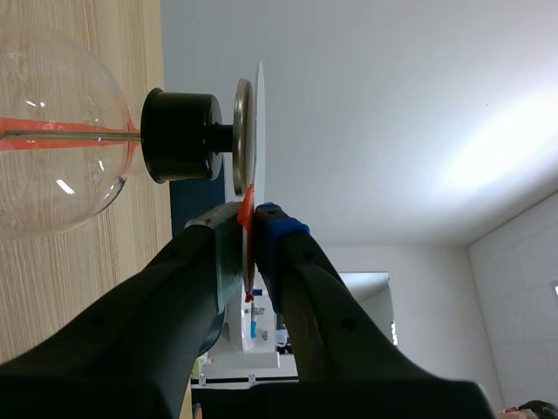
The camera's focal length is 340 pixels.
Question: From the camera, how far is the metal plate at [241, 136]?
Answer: 0.12 m

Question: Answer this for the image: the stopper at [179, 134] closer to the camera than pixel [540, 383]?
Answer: Yes

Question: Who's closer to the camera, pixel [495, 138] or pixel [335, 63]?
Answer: Pixel [335, 63]

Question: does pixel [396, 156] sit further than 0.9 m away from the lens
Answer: Yes

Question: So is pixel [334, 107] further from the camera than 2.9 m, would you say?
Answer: No

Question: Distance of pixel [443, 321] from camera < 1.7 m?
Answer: No

